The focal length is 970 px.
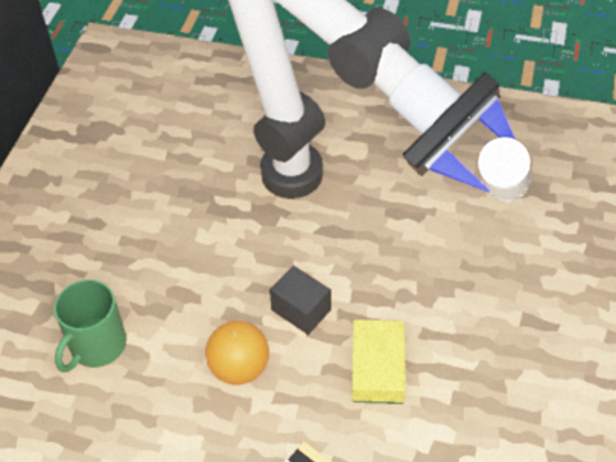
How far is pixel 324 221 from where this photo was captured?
146.1 centimetres

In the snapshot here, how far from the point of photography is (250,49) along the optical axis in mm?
1308

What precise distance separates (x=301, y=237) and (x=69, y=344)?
1.217ft

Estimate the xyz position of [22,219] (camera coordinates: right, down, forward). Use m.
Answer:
(-0.436, -0.018, 1.476)

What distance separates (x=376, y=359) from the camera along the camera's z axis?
50.03 inches

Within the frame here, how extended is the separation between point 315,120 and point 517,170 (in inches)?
15.64

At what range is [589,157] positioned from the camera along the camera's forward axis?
1.527m

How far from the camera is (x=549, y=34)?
2.656m

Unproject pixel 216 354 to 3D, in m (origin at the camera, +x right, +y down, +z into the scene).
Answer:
(-0.117, 0.158, 1.249)

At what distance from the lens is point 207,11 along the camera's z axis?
2747 mm

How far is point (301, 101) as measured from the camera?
4.579 feet

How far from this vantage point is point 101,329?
4.118ft

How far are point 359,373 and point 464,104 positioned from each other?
0.371 m

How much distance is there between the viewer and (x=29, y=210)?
4.877 ft

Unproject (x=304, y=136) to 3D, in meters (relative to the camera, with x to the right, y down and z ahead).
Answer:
(-0.005, -0.139, 1.402)
